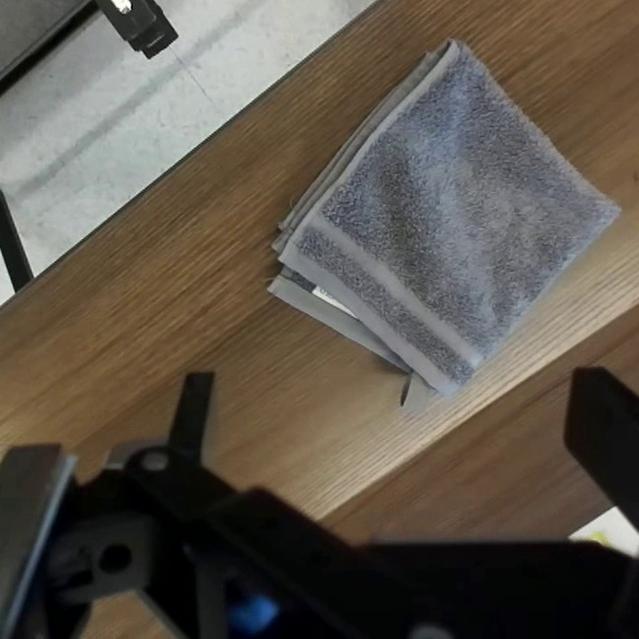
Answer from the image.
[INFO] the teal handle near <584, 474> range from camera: teal handle not found
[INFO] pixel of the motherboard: motherboard not visible
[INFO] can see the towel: yes
